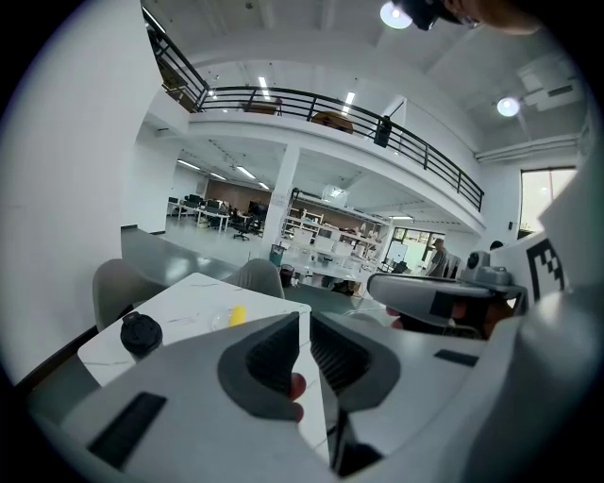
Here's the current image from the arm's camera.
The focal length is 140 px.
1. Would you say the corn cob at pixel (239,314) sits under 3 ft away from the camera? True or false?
true
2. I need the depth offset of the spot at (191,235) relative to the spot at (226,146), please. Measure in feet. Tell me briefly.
By about 2.3 ft.
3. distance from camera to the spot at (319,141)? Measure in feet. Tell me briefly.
The spot at (319,141) sits about 6.8 ft away.
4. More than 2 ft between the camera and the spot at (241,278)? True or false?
true
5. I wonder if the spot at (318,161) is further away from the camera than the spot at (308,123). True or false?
true
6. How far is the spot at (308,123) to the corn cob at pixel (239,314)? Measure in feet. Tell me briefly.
Close to 8.9 ft.
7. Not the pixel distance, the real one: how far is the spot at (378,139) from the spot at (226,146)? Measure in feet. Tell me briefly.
~12.0 ft
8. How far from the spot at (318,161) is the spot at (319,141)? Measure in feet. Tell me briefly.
Straight line: 3.1 ft.
